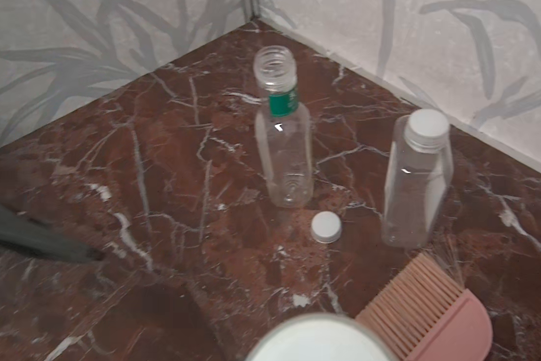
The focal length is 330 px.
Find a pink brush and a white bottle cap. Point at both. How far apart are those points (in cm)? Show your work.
Pink brush: at (427, 316), depth ≈ 36.7 cm
White bottle cap: at (427, 128), depth ≈ 31.8 cm
Gap in the image plane ≈ 18.7 cm
Depth gap = 36.7 - 31.8 = 4.9 cm
Straight-line distance = √(gap in the image plane² + depth gap²) = √(18.7² + 4.9²) = 19.3 cm
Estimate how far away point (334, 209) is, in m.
0.466
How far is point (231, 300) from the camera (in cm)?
39.4
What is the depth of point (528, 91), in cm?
48.5
